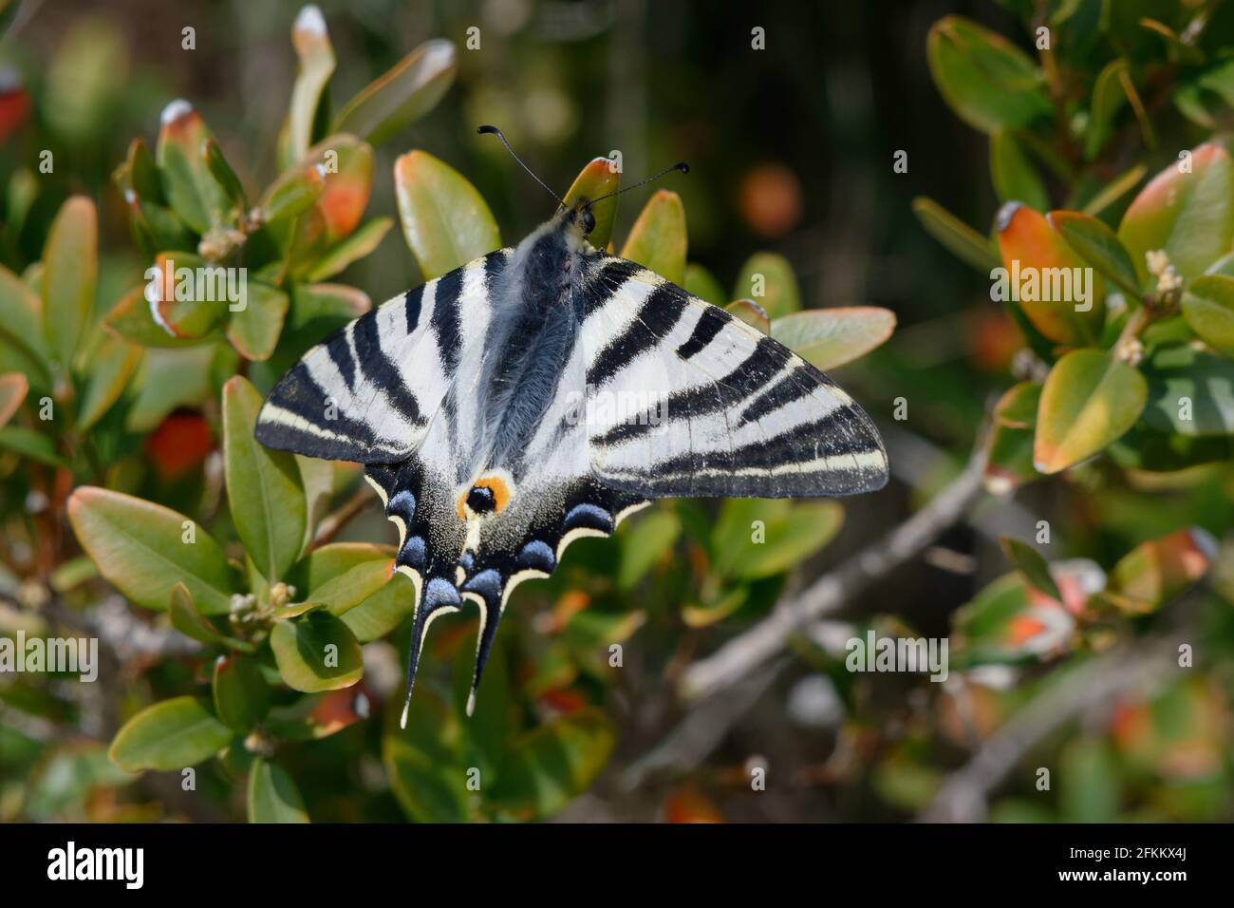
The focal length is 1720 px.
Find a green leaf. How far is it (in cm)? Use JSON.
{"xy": [260, 484], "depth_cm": 18.0}
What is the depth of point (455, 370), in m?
0.19
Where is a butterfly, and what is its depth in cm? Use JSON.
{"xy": [556, 415], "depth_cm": 18.8}
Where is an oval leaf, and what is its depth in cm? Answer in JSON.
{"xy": [69, 275], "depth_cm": 19.9}
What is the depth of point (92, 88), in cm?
26.1
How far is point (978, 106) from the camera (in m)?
0.20
